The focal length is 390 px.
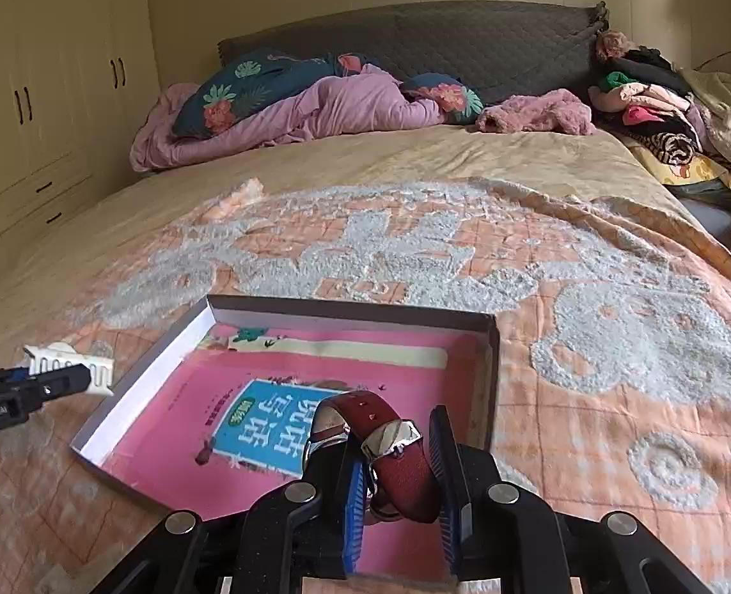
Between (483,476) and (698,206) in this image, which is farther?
(698,206)

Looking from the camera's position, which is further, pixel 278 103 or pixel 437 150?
pixel 278 103

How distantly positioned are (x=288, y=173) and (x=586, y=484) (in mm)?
974

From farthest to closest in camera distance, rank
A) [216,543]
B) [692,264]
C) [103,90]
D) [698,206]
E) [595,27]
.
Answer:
1. [103,90]
2. [595,27]
3. [698,206]
4. [692,264]
5. [216,543]

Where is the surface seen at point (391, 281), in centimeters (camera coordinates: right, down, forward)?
(2.9, -1.8, 45.3)

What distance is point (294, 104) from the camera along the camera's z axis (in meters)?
1.374

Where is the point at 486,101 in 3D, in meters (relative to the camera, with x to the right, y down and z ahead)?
(0.496, -0.842, 1.475)

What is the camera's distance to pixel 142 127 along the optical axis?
149.6cm

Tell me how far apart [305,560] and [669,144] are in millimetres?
1579

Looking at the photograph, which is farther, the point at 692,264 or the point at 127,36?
the point at 127,36

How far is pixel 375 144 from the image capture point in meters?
1.175

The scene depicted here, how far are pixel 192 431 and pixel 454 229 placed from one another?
0.436m

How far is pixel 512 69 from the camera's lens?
1563 millimetres

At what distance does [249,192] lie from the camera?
2.610 feet

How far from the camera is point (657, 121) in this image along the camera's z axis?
3.431 feet

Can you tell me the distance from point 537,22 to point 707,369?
6.247 ft

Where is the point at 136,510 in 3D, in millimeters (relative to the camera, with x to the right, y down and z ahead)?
(-176, 154, 225)

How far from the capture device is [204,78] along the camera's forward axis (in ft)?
7.372

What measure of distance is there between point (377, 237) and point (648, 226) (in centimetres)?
43.6

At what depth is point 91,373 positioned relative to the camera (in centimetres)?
21.7

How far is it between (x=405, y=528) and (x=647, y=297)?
1.192 feet

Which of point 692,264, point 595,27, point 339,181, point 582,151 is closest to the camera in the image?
point 692,264

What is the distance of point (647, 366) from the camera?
0.912 ft
